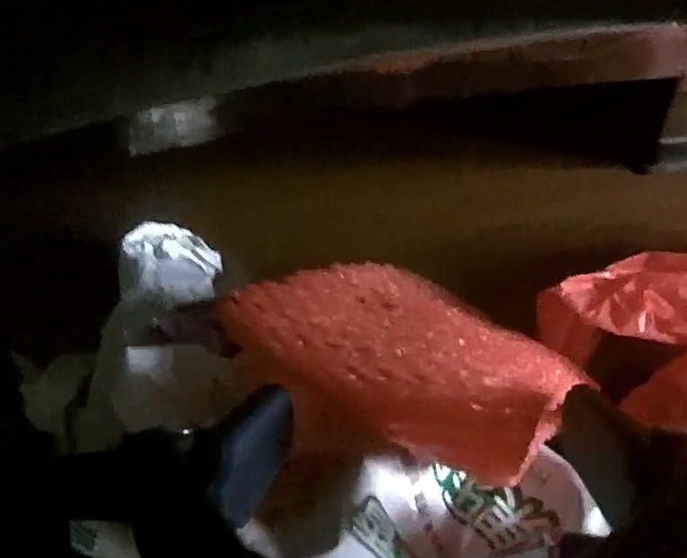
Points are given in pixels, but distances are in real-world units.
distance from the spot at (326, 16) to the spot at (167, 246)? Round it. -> around 12 centimetres
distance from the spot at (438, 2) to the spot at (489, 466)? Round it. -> around 12 centimetres
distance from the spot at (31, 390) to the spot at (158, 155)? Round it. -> around 13 centimetres
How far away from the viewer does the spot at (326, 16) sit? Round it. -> around 18 centimetres
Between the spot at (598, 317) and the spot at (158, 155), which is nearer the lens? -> the spot at (598, 317)
